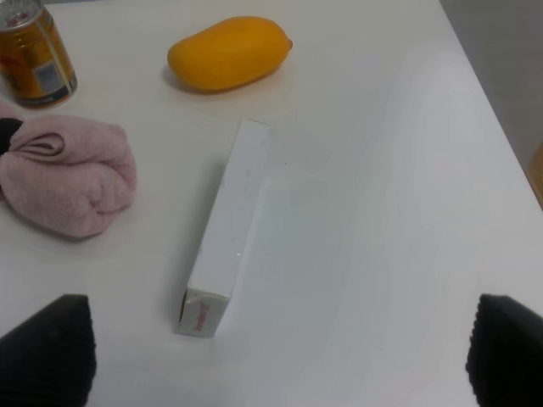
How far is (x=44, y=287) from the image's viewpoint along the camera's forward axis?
0.408 metres

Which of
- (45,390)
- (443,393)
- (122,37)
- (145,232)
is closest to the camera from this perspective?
(45,390)

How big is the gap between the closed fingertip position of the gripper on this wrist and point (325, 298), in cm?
28.8

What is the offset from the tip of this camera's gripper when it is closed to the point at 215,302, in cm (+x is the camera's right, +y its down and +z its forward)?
(-3.9, 3.3, 20.8)

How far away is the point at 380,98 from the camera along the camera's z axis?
1.779ft

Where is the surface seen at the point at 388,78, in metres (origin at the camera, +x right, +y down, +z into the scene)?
(0.124, -0.136, 0.562)

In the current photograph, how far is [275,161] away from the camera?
0.489m

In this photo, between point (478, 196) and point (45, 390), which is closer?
point (45, 390)

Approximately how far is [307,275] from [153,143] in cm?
20.5

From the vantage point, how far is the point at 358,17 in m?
0.632

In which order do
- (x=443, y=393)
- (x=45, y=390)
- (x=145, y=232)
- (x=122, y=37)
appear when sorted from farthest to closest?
(x=122, y=37)
(x=145, y=232)
(x=443, y=393)
(x=45, y=390)

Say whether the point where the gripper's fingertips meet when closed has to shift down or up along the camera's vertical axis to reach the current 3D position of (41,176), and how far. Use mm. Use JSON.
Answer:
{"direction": "up", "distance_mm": 51}

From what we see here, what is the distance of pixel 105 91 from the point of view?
54.9 centimetres

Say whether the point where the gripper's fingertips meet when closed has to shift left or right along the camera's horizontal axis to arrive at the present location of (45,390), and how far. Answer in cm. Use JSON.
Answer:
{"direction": "left", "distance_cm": 4.4}

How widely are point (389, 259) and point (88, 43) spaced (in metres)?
0.420

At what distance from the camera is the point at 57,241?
43.4 centimetres

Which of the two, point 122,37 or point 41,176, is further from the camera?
point 122,37

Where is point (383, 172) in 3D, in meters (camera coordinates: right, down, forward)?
(0.102, -0.029, 0.481)

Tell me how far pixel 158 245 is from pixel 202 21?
0.320 m

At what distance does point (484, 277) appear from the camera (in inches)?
16.33

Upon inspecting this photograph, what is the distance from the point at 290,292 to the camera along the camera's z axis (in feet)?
1.327

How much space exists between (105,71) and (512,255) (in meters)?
0.444

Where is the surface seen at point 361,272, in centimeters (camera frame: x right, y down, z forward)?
(7.1, 5.5, 41.6)

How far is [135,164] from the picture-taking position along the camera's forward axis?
44.9 centimetres

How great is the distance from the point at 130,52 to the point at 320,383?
1.375 feet

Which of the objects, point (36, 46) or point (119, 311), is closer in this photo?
point (119, 311)

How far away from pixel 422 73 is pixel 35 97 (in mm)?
404
